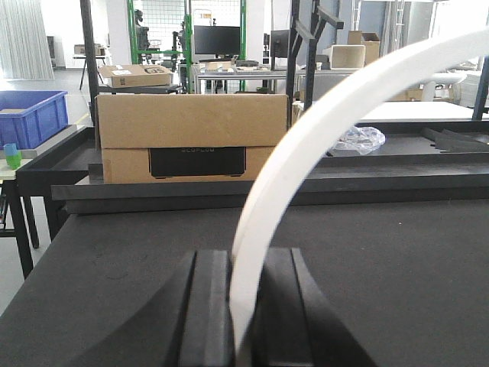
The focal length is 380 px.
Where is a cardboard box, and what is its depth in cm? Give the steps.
Position in the image: (192, 141)
Opposite edges: (192, 94), (192, 181)
Size in the image = 181 - 94 = 87 px
Actual size: about 21.4 cm
Distance from the camera = focal length * actual size / size in the image = 380 * 21.4 / 87 = 93.5 cm
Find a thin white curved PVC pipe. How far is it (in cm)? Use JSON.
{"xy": [306, 138], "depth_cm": 8.3}
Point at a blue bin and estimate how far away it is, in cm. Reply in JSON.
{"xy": [27, 115], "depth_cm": 139.4}
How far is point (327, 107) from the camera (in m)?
0.084
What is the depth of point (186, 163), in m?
0.930
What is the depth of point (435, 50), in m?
0.083
